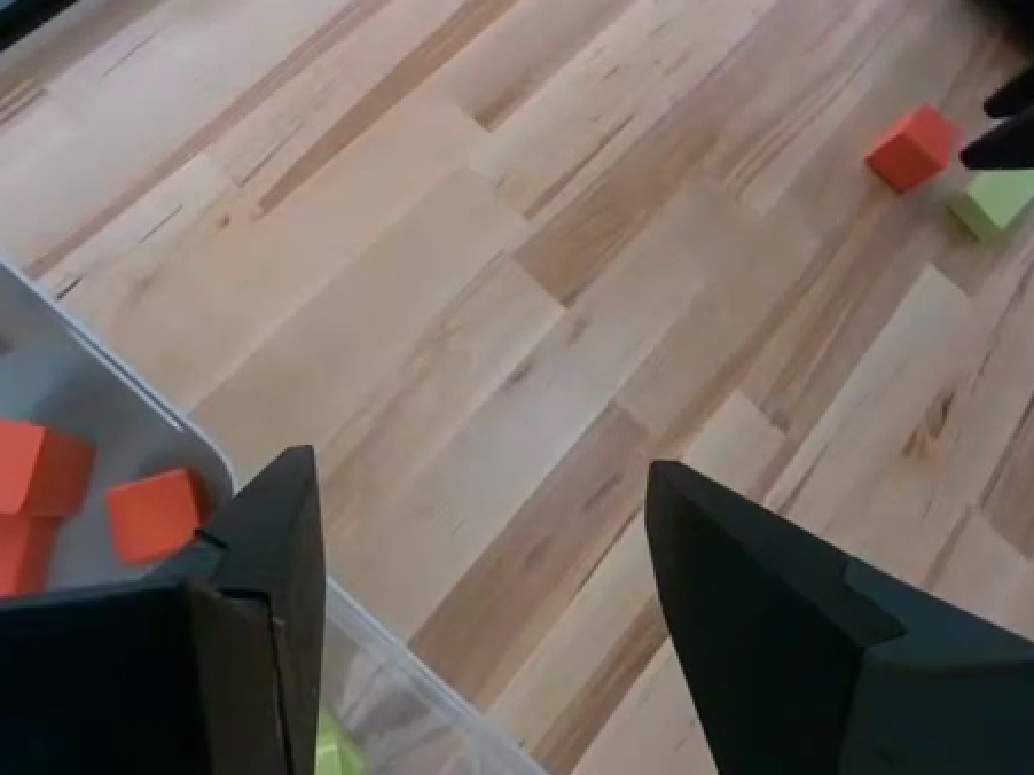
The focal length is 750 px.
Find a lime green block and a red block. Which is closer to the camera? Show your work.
Lime green block: at (1003, 191), depth ≈ 42.5 cm
Red block: at (14, 466), depth ≈ 24.8 cm
Comparison: 24.8 < 42.5
Closer to the camera: red block
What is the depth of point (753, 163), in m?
0.412
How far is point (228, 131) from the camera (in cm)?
35.6
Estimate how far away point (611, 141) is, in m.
0.397
